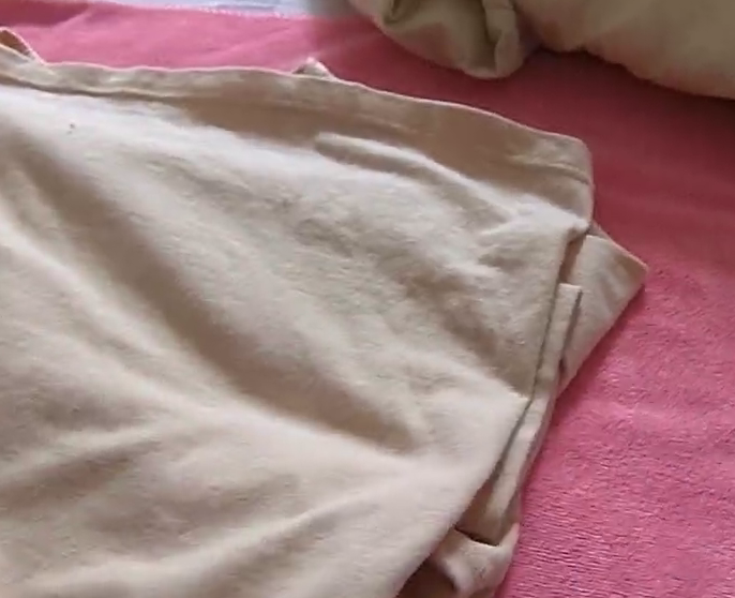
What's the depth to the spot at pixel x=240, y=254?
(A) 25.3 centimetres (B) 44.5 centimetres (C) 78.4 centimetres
A

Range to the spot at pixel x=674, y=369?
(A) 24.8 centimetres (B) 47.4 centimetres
A

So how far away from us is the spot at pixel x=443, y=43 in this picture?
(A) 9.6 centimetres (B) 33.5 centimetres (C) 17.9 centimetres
B

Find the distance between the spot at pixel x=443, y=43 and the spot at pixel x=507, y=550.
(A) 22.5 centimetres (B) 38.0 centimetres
A

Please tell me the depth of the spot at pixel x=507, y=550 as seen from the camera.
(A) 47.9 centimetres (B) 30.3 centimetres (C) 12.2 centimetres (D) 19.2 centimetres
D

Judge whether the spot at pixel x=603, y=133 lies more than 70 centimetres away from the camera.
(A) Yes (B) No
B

